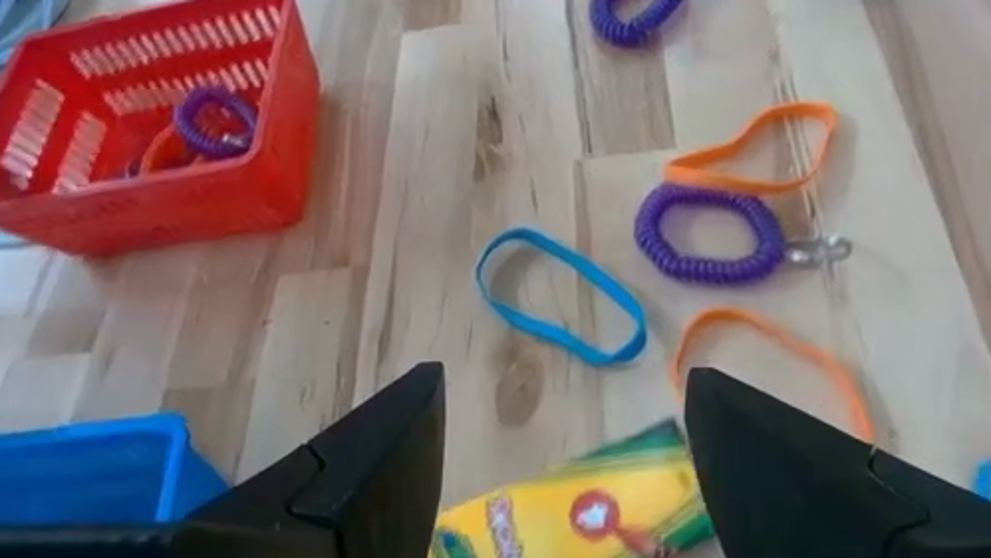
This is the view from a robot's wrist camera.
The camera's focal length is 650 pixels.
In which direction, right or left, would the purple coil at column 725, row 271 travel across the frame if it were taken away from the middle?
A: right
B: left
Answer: A
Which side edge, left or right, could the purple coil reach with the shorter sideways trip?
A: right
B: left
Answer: A
